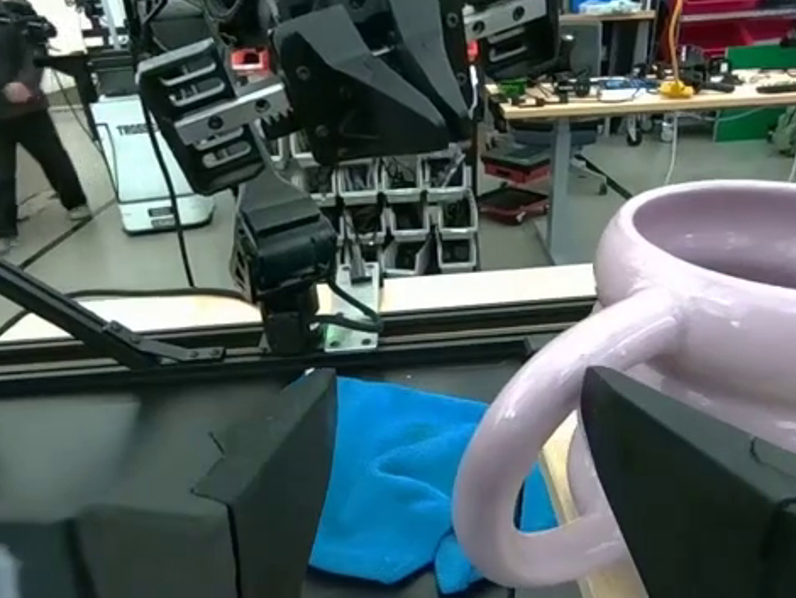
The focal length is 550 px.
[request] Would nudging the camera rightward bring the handle seen at (630, 332) closer to the middle of the view?
a) no
b) yes
[reply] b) yes
[request] Which way, right or left, should you tell someone standing behind the camera and facing the same way to turn so the handle seen at (630, 332) is straight ahead?
a) left
b) right
[reply] b) right
